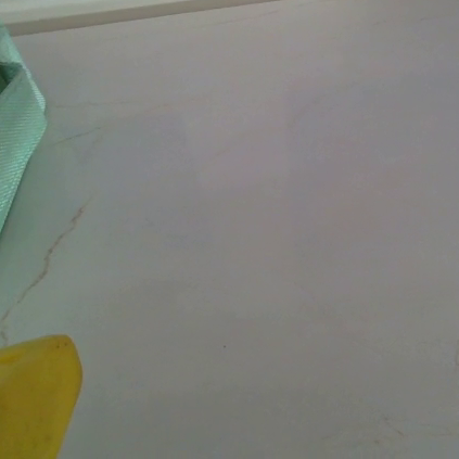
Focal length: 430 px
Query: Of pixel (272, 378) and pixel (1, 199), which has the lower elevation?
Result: Pixel (272, 378)
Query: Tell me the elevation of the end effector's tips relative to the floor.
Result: 0.070 m
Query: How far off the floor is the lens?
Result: 0.163 m
